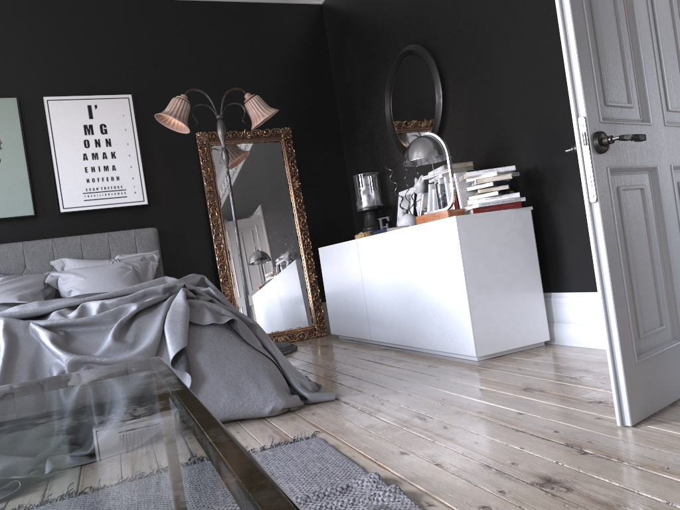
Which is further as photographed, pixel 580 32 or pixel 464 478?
pixel 580 32

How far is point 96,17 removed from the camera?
554cm

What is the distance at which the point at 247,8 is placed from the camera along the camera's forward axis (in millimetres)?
6092

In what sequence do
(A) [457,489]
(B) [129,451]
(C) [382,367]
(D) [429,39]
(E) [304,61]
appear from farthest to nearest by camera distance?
(E) [304,61] > (D) [429,39] > (C) [382,367] > (A) [457,489] > (B) [129,451]

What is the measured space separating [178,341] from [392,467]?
136cm

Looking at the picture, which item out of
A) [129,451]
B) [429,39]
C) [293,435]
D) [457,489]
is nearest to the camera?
[129,451]

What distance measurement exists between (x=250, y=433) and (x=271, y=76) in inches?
174

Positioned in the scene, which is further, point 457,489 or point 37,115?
point 37,115

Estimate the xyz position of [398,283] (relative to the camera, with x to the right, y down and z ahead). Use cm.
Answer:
(42, 12, 424)

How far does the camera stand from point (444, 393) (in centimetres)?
290

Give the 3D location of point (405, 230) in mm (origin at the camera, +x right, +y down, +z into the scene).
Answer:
(449, -252, 4037)

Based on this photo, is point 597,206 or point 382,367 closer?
point 597,206

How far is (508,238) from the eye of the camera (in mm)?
3590

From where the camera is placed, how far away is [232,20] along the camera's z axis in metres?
6.03

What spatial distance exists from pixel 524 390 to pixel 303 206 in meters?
3.77

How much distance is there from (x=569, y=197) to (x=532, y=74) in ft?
2.65

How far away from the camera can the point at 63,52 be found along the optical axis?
17.8 feet

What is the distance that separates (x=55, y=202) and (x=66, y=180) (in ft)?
0.73

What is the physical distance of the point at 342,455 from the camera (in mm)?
2162

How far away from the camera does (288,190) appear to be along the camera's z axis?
6.07 meters

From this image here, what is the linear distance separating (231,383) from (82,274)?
8.15 ft

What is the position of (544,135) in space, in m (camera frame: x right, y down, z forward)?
(1.25, -0.81, 3.61)

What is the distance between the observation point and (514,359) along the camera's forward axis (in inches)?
136
